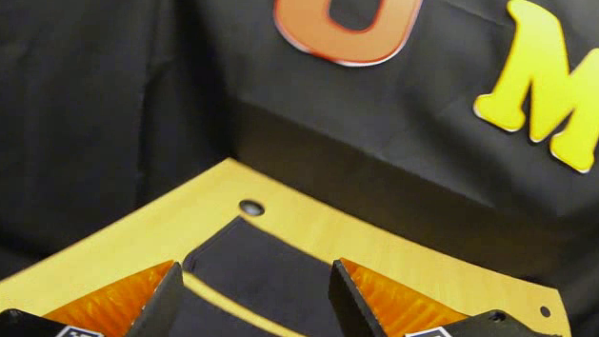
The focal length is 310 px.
1. Report the depth value at point <130, 245>. Measure in inches.
14.7
2. I'd like the distance from the camera to point <513, 92>. Measure in inches.
17.5
3. Tell me the distance from the viewpoint to point <167, 199>. Measure in inches.
19.7
4. what is the distance from camera to point <131, 91> minus the distance to point <277, 329>
Measure in inches.
10.4
5. Give me the depth of point <39, 77>. Measure in inches.
16.8
6. So how far away from us is point <357, 114> in this picture (inches)?
21.5
